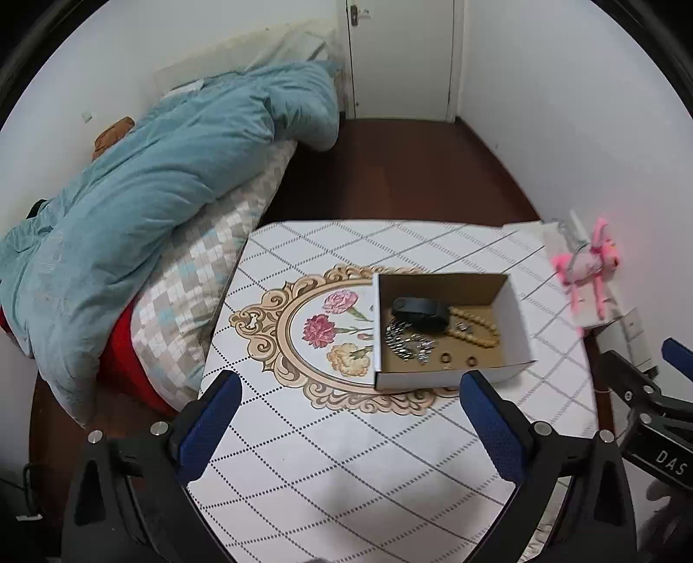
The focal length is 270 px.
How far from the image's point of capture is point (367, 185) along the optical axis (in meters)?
1.27

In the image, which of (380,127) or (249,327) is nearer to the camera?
(249,327)

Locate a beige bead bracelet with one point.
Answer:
[476,333]

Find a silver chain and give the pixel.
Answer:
(403, 340)

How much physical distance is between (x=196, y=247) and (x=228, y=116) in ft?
1.02

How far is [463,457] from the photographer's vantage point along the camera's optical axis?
0.797ft

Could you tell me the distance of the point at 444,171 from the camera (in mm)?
1339

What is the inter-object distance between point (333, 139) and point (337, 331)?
40.68 inches

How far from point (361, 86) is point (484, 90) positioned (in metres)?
0.95

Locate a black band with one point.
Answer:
[419,308]

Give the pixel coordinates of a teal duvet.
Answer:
(143, 182)

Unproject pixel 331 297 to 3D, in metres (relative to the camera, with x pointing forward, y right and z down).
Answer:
(0.377, -0.024, 0.005)

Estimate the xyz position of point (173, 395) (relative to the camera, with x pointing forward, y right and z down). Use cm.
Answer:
(33.3, -28.0, 16.1)

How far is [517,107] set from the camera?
36.50 inches

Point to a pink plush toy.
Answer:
[587, 264]

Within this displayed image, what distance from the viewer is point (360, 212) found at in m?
1.15

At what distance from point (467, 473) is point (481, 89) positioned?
80.14 inches

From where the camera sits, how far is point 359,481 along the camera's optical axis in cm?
24.0

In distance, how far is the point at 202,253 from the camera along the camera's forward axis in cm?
41.1

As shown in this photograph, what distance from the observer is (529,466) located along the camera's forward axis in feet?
0.17

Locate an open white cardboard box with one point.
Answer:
(519, 320)

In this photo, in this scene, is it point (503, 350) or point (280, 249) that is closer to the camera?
point (503, 350)

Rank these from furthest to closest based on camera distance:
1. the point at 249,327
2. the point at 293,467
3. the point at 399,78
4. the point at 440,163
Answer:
the point at 399,78, the point at 440,163, the point at 249,327, the point at 293,467
